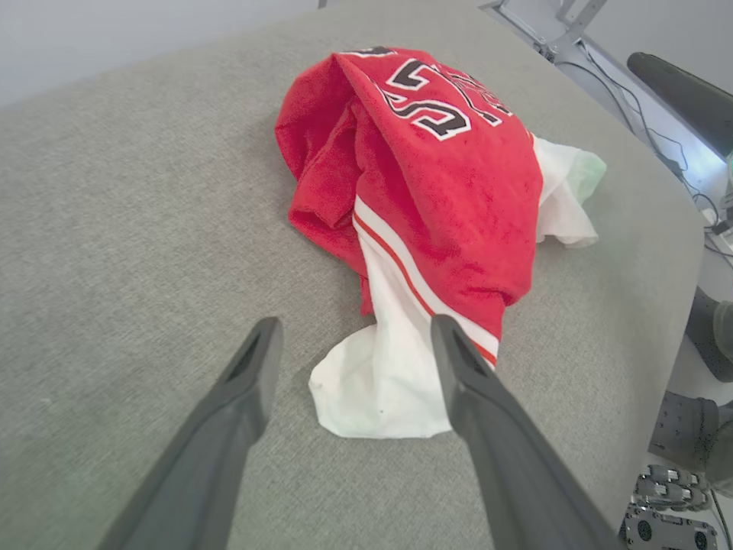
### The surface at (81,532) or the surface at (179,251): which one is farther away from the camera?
the surface at (179,251)

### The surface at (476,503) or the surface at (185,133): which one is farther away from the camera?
the surface at (185,133)

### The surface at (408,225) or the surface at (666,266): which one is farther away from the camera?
the surface at (666,266)

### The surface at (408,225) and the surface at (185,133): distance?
~165 mm

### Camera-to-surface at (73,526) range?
~142 mm

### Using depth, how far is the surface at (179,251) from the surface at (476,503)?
~211 mm

